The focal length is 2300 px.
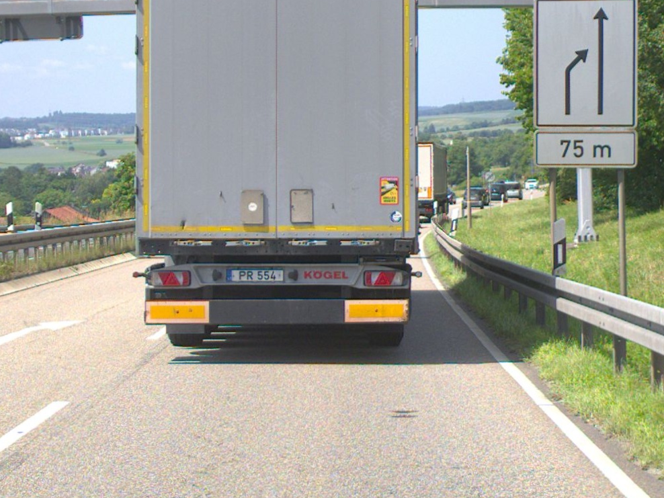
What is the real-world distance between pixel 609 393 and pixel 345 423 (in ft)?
7.14

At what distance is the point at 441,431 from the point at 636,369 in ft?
11.0

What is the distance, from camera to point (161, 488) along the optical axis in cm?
1207

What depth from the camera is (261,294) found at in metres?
21.2

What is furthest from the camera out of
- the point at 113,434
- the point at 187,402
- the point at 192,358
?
the point at 192,358

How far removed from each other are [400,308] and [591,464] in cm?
698

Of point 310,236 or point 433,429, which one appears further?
point 310,236

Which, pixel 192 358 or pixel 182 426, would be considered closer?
pixel 182 426

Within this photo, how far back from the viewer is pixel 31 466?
42.8ft

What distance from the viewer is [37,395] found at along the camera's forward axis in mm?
17745

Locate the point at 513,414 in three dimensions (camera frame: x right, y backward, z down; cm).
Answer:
(129, -1637, 117)

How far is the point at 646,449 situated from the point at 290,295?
31.1ft

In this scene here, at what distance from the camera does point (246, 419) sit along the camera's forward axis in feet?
52.3

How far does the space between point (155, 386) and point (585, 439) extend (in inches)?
197

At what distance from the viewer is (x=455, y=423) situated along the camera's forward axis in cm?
1571

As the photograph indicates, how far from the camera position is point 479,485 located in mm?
12198

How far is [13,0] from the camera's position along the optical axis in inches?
2175

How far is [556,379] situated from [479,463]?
6.26 metres

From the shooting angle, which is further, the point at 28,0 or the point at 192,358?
the point at 28,0

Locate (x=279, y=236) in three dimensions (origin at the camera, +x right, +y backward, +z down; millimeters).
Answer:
(-456, -20120, -108)

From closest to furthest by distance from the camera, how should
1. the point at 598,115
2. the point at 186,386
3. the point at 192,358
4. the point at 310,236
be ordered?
the point at 186,386, the point at 310,236, the point at 192,358, the point at 598,115

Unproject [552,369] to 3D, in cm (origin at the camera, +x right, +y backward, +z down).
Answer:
(195, -2040, 106)

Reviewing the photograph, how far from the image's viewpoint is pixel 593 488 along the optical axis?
12.2 metres
